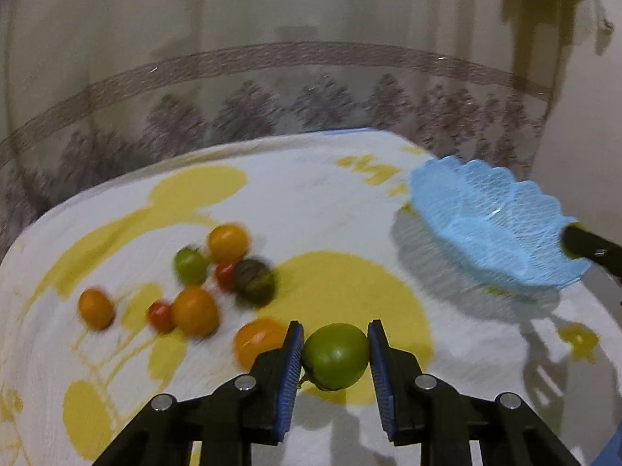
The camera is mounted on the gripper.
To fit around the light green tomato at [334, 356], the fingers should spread 27 millimetres.
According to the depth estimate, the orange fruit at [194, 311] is 189 millimetres from the camera.
